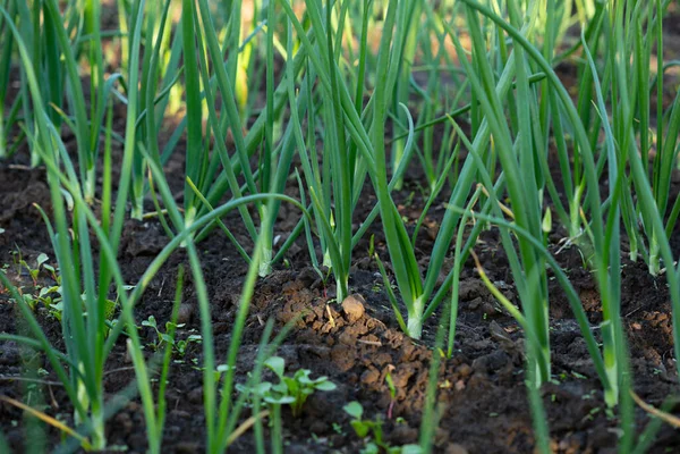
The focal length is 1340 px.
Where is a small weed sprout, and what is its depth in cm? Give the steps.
Position in the image: (288, 386)
Edges: (237, 386), (336, 387)
Size in pixels = √((336 − 237)² + (387 − 386)²) = 99 px
Real size ≈ 7.0 cm
Depth = focal length × real size ÷ size in pixels = 1340 × 7.0 ÷ 99 = 94.7 cm
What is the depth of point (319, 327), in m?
1.080
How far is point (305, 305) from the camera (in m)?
1.111
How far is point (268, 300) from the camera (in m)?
1.148
